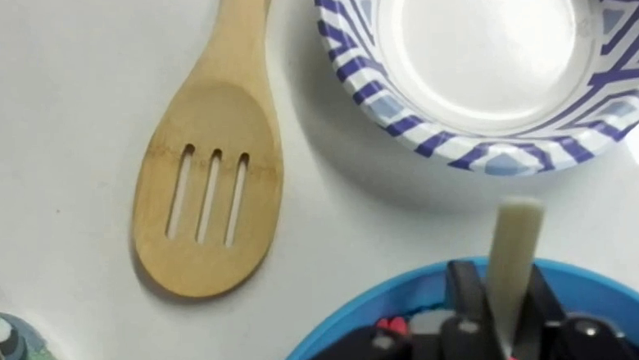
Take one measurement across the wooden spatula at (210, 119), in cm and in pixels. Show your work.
True span ~ 4.9 cm
Endpoints: (164, 113), (278, 129)
Span in pixels = sqrt((278 - 164)**2 + (129 - 113)**2) = 115 px
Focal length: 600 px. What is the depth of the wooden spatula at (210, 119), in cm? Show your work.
Depth = focal length * true span / span in pixels = 600 * 4.9 / 115 = 25.6 cm
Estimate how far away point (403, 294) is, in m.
0.20
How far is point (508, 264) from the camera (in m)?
0.15
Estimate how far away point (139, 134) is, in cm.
26.1
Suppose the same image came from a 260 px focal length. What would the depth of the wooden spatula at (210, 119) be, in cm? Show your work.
Depth = focal length * true span / span in pixels = 260 * 4.9 / 115 = 11.1 cm
